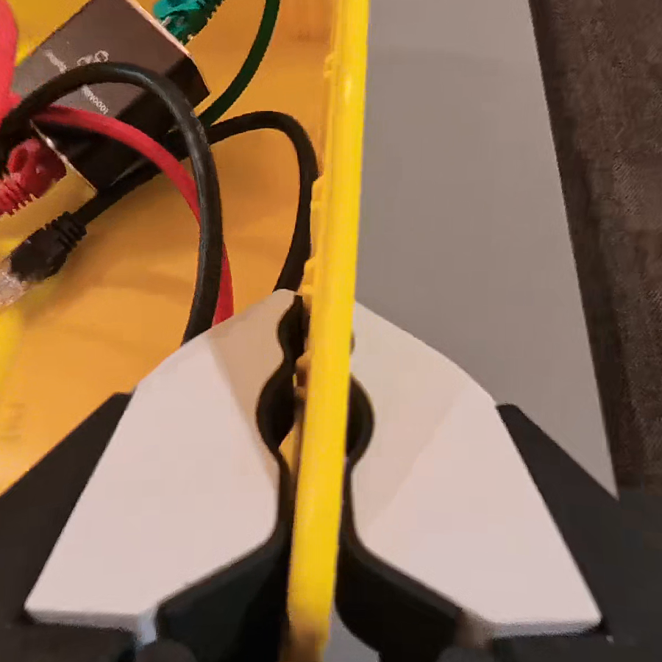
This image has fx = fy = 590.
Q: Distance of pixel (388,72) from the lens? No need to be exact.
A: Approximately 11 in
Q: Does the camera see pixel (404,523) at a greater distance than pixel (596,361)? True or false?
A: False
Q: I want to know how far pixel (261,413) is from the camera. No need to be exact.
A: Approximately 4 in
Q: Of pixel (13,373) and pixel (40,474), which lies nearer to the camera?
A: Pixel (40,474)
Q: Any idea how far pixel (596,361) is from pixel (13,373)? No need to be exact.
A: Approximately 39 in
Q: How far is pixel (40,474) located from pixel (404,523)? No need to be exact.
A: Approximately 2 in
